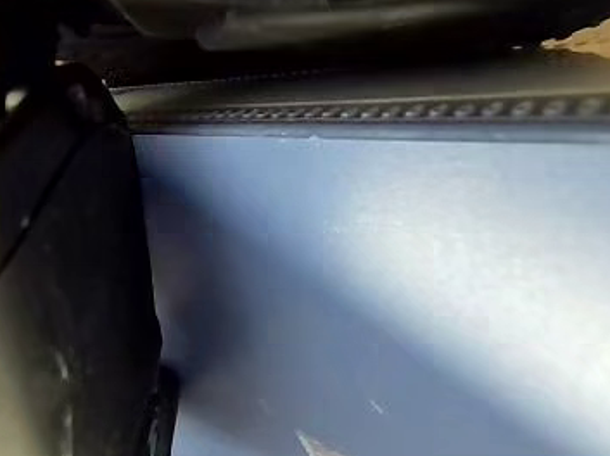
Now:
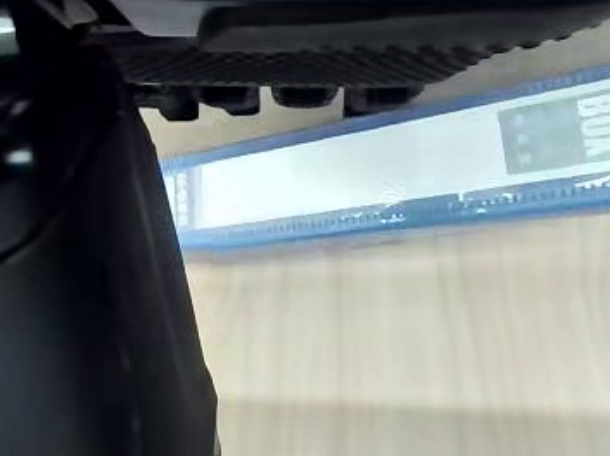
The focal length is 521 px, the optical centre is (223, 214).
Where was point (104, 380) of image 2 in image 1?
on the gripper
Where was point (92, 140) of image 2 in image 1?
on the gripper
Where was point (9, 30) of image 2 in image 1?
moved
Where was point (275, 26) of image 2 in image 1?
on the gripper
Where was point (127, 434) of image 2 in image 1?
on the gripper
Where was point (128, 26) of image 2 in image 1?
on the gripper
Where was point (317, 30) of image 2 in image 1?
on the gripper
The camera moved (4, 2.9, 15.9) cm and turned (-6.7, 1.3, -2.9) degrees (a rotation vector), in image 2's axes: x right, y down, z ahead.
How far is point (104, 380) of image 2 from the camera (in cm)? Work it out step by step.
Match in image 1: it moves with the camera, so can't triangulate
Depth ≈ 5.9 cm
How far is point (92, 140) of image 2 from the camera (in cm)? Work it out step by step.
Match in image 1: it moves with the camera, so can't triangulate
Depth ≈ 5.8 cm
